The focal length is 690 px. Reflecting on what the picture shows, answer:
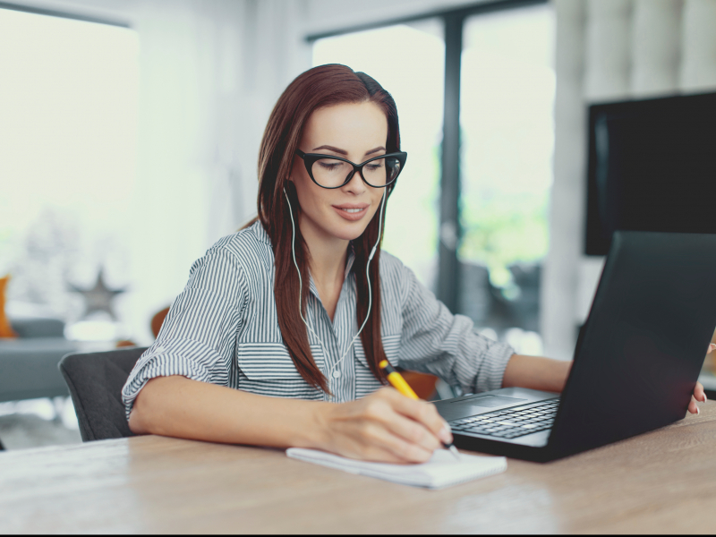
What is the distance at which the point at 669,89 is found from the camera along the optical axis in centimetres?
342

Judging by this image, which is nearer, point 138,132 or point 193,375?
point 193,375

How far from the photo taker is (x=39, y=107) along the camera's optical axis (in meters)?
4.76

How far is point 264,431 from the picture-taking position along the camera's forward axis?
0.76 metres

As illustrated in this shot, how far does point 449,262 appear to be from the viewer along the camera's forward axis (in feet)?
15.4

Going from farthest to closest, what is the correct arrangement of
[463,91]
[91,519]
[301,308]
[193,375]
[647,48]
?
1. [463,91]
2. [647,48]
3. [301,308]
4. [193,375]
5. [91,519]

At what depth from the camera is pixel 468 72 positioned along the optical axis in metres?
4.59

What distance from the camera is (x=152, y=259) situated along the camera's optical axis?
508cm

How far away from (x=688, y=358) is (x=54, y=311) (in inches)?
193

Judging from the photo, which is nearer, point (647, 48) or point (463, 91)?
point (647, 48)

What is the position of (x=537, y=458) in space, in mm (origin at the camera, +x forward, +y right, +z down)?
(710, 185, 196)

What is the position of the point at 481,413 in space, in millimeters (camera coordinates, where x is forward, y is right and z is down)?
(905, 161, 191)

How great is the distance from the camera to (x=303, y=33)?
210 inches

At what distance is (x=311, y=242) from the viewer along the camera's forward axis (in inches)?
48.6

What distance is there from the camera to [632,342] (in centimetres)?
72

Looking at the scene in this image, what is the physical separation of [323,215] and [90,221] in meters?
4.36

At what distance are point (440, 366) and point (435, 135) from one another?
3.59 m

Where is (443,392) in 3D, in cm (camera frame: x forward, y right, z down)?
(415, 51, 75)

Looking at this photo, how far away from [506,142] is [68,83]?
307cm

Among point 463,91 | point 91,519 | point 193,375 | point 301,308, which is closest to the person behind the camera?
point 91,519

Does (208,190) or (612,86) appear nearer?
(612,86)

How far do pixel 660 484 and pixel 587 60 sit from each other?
3.42 meters

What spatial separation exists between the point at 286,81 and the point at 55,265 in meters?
2.18
